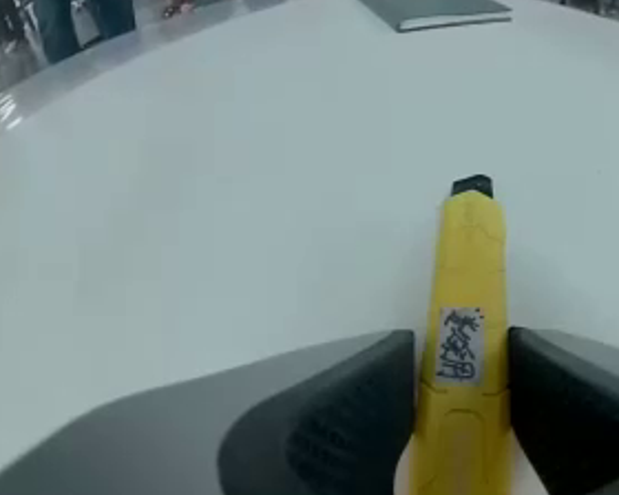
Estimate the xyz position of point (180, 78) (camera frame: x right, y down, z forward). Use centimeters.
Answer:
(-13.8, -15.6, 32.6)

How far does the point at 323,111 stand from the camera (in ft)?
0.759

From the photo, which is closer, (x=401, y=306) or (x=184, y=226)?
(x=401, y=306)

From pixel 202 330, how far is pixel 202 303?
0.013 m

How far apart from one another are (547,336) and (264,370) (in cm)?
7.4

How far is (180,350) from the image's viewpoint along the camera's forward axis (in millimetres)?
154

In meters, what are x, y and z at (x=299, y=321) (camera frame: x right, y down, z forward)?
(-0.005, 0.030, 0.146)

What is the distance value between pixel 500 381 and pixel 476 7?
0.398 m

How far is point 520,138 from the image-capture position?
0.170 meters

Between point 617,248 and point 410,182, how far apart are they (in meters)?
0.113

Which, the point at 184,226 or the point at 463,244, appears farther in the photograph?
the point at 184,226

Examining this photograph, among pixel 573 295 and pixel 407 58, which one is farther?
pixel 407 58

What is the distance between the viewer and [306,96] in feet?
0.819

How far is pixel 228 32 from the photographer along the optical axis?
0.394 m

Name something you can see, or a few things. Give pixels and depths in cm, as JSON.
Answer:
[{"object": "utility knife", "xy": [465, 295], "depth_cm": 10.7}]

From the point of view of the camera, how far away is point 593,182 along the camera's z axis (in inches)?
5.33

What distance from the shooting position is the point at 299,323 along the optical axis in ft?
0.476

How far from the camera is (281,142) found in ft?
0.722
